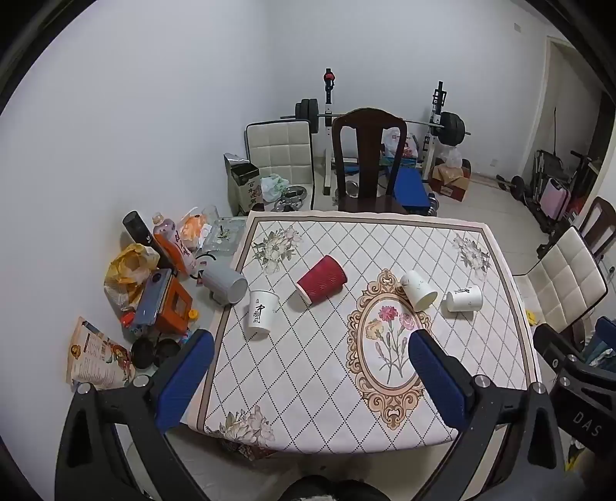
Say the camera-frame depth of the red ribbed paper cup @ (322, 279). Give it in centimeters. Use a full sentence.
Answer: The estimated depth of the red ribbed paper cup @ (322, 279) from the camera is 53.7cm.
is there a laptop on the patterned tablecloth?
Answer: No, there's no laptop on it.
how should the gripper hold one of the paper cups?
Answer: Gently, so the sides don't crush.
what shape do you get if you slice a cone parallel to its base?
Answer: You get a circle.
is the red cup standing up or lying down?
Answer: It's lying on its side.
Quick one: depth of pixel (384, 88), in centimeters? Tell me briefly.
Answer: Along the camera's viewing axis, pixel (384, 88) is 162.4cm out.
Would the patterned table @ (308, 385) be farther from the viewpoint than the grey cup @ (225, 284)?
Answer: no
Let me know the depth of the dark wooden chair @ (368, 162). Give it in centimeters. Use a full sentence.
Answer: The dark wooden chair @ (368, 162) has a depth from the camera of 118.5cm.
